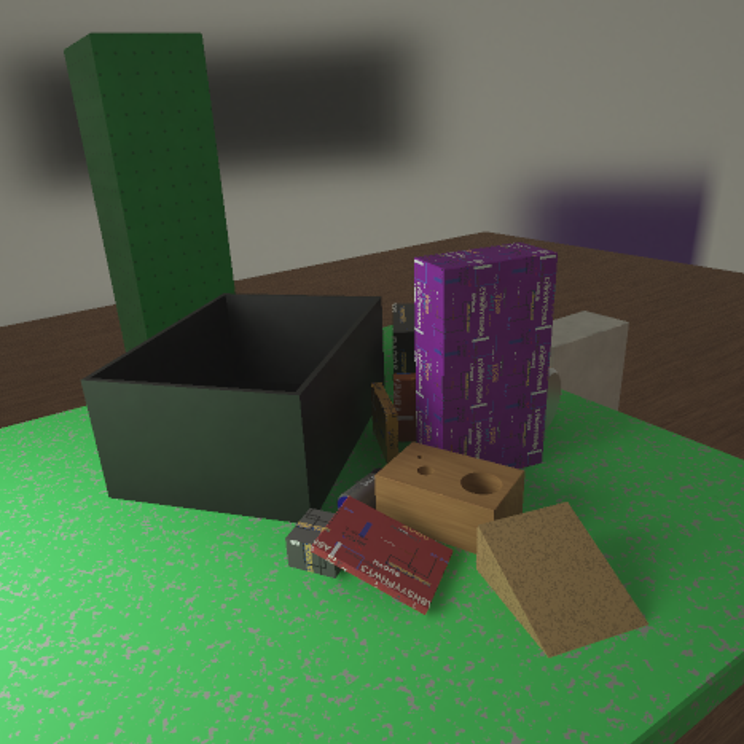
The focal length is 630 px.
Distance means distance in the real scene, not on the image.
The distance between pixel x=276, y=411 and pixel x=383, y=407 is 0.137 meters.
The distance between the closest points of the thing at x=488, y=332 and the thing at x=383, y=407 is 0.017 meters.
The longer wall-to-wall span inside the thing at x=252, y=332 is 0.257 meters.
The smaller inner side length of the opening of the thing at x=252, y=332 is 0.184 meters.
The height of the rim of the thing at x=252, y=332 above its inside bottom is 0.111 meters.
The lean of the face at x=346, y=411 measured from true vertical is 0 deg.
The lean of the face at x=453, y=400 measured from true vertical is 0 deg.
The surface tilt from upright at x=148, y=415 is 0 deg.
